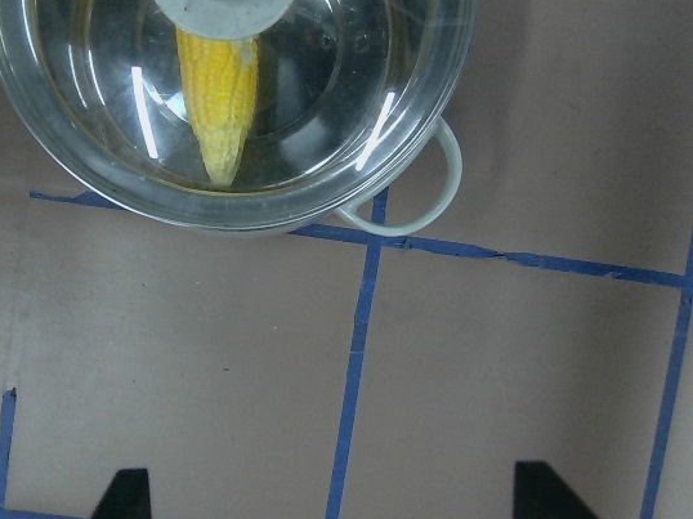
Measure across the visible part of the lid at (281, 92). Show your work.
Real span ≈ 21.4 cm
Endpoints: (8, 92), (451, 92)
Span in pixels = 451 − 8 = 443 px
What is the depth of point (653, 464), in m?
0.450
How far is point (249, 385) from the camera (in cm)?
43.9
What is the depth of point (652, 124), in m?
0.434
